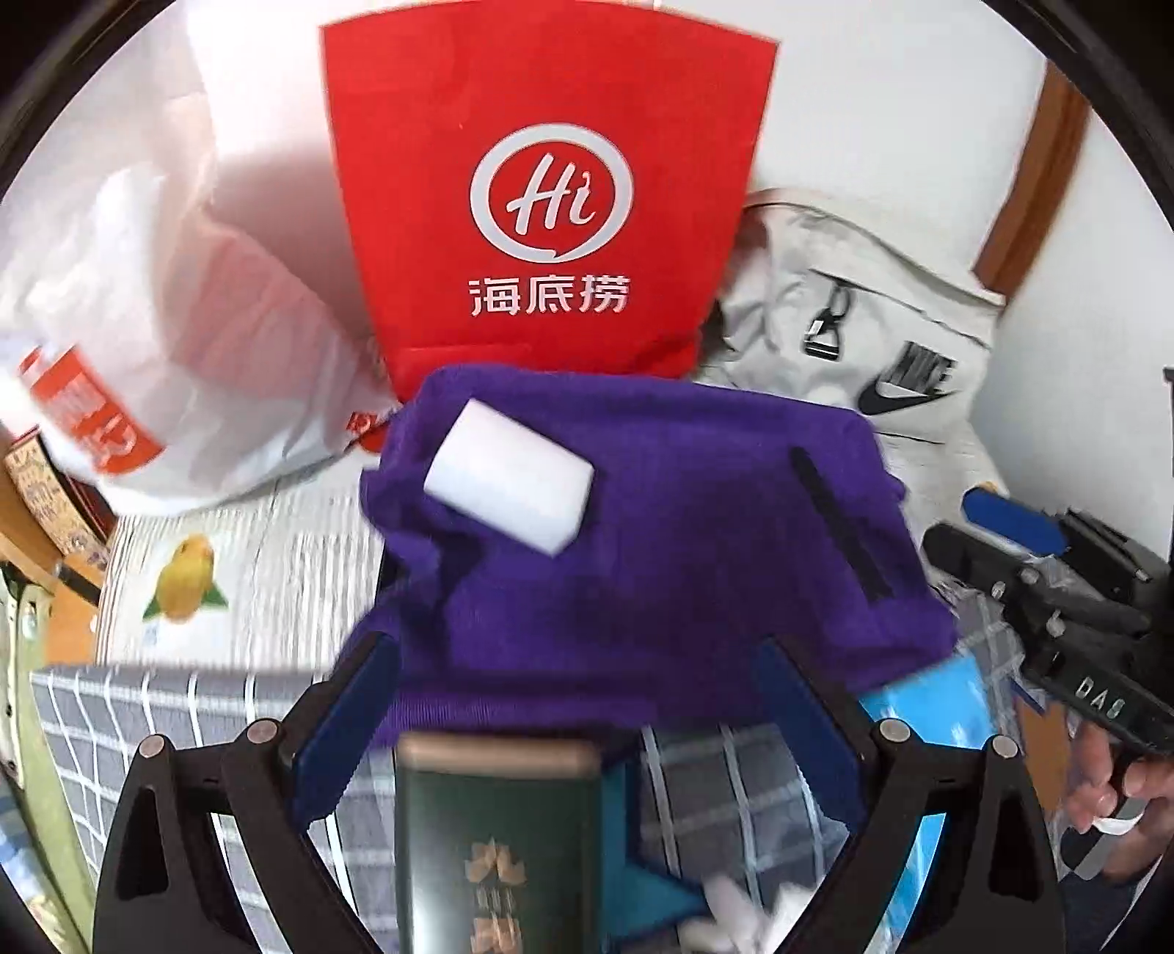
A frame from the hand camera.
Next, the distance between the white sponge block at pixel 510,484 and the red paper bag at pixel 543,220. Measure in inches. 5.8 inches.
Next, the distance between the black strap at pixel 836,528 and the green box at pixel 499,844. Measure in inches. 11.3 inches.
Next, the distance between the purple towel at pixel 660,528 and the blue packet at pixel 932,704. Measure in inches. 7.7 inches.
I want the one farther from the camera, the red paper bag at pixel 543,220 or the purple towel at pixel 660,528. The purple towel.
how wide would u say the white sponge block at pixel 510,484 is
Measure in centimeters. 5.8 centimeters.
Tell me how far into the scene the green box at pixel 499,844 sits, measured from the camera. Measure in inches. 5.1 inches.
